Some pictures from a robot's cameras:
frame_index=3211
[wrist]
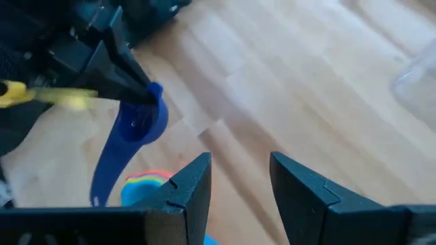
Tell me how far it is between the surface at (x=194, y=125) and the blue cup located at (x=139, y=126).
It's about 6.0 inches.
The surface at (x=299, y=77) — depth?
13.2 inches, roughly.
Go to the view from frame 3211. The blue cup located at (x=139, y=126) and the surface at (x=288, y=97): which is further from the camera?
the surface at (x=288, y=97)
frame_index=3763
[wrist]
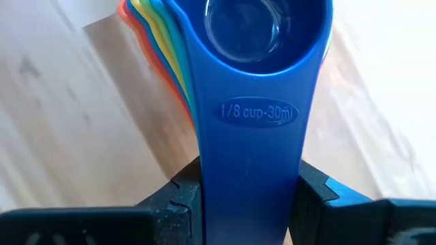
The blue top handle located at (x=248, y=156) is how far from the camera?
That's 2.8 inches.
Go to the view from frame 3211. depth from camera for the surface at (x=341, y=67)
Somewhere near 12.9 inches.
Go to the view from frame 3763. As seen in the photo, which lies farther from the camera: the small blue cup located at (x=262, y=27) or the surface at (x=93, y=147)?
The surface at (x=93, y=147) is farther.
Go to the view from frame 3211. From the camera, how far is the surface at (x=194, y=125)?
Around 13.6 inches.
